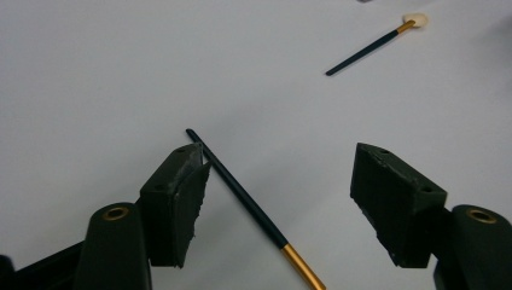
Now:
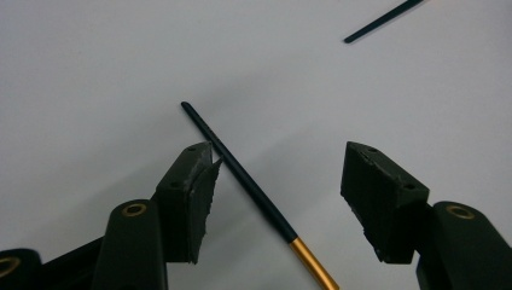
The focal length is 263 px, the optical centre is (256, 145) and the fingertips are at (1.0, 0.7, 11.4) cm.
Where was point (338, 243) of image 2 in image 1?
[326, 248]
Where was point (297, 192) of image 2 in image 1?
[288, 203]
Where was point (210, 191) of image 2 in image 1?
[200, 193]
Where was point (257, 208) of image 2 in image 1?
[251, 217]
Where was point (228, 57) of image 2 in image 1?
[226, 89]
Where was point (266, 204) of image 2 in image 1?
[259, 213]
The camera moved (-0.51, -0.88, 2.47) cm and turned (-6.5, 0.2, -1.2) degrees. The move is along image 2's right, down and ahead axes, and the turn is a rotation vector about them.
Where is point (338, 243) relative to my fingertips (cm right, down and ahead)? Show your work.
In image 1: (326, 248)
Lens distortion: small
Without the rotation = (326, 248) rotated by (6.5, -0.2, 1.2) degrees = (321, 216)
Disparity in y = 216 - 243 = -27 px
Pixels from centre = 216 - 145 = 71 px
Depth = (focal length · move down - pixels from centre · move ahead) / disparity = (263 · (-0.88) - 71 · 2.47) / (-27) = (-231.44 - 175.37) / (-27) = -406.81 / (-27) = 15.1 cm
Right of the camera = (x - centre x) · depth / focal length = (338 - 256) · 15.1 / 263 = 4.7 cm
Down from the camera = (y - centre y) · depth / focal length = (243 - 145) · 15.1 / 263 = 5.6 cm
Offset = (right, down, depth) - fingertips = (4.7, 5.6, 15.1) - (1.0, 0.7, 11.4) = (3.7, 4.9, 3.7) cm
Between the fingers? no
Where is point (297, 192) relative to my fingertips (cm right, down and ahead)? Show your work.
In image 1: (288, 203)
Lens distortion: small
Without the rotation = (288, 203) rotated by (6.5, -0.2, 1.2) degrees = (286, 173)
Disparity in y = 173 - 192 = -19 px
Pixels from centre = 173 - 145 = 28 px
Depth = (focal length · move down - pixels from centre · move ahead) / disparity = (263 · (-0.88) - 28 · 2.47) / (-19) = (-231.44 - 69.16) / (-19) = -300.6 / (-19) = 15.8 cm
Right of the camera = (x - centre x) · depth / focal length = (297 - 256) · 15.8 / 263 = 2.5 cm
Down from the camera = (y - centre y) · depth / focal length = (192 - 145) · 15.8 / 263 = 2.8 cm
Offset = (right, down, depth) - fingertips = (2.5, 2.8, 15.8) - (1.0, 0.7, 11.4) = (1.5, 2.1, 4.4) cm
Between the fingers? no
